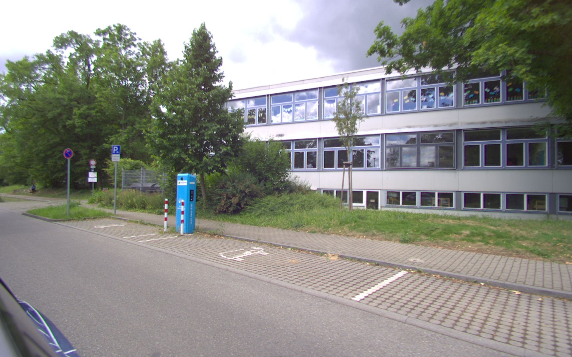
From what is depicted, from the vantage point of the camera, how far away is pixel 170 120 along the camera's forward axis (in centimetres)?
1176

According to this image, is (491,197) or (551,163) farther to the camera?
(491,197)

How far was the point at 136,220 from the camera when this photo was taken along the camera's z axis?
1253cm

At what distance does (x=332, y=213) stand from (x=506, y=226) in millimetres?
5329

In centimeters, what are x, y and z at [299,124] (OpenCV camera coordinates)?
(144, -413, 2388)

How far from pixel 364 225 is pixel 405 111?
47.2 ft

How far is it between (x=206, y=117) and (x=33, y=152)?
29.7 m

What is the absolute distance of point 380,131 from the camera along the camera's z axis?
20.9m

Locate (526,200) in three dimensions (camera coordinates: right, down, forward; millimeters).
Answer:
(16820, 1513, 20372)

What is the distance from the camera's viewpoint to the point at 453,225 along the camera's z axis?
8.27 m

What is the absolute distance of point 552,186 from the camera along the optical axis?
55.4 feet

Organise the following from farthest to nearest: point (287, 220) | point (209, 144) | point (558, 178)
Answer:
point (558, 178)
point (209, 144)
point (287, 220)

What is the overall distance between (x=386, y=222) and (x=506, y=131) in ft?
46.5

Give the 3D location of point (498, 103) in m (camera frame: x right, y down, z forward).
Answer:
(13.26, -4.38, 18.18)

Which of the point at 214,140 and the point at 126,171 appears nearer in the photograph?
the point at 214,140

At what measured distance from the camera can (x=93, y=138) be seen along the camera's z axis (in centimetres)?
3515

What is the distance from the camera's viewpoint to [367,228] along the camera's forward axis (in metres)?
8.41

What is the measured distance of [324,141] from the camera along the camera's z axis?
2330 centimetres

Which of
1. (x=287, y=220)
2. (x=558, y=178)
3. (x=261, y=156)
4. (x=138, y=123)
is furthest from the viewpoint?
(x=138, y=123)

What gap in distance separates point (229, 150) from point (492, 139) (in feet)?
68.8

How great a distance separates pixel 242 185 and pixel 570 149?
25.6 m

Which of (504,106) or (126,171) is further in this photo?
(126,171)

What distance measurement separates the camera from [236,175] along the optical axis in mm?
14219
